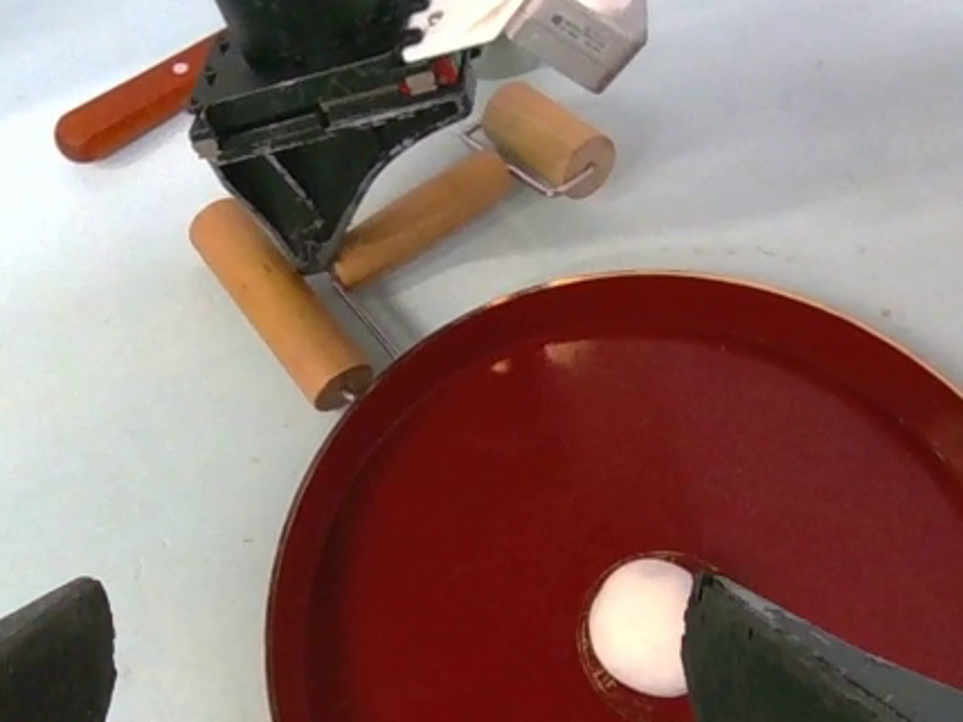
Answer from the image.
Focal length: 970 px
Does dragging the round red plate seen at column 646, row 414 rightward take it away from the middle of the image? yes
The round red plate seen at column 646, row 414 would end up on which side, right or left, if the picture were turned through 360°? right
